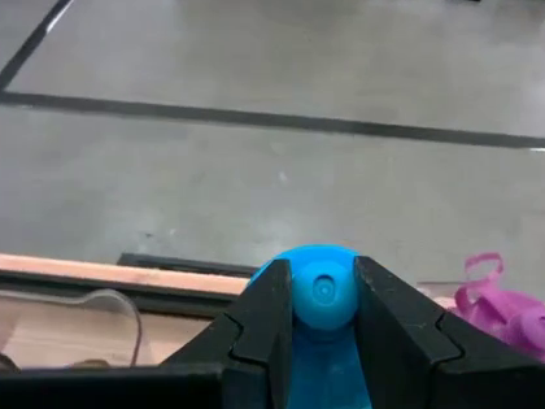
Pixel <271, 161> is further than the blue bottle at <323, 291> by how much?
A. 4.5 m B. 2.6 m C. 0.9 m D. 1.5 m
D
Could you estimate how far pixel <367, 22> is from the camera?
A. 1.4 m B. 2.1 m
B
Tell me how far it is between pixel <418, 142> and the blue bottle at <323, 291>.
A. 1.7 m B. 2.8 m
A
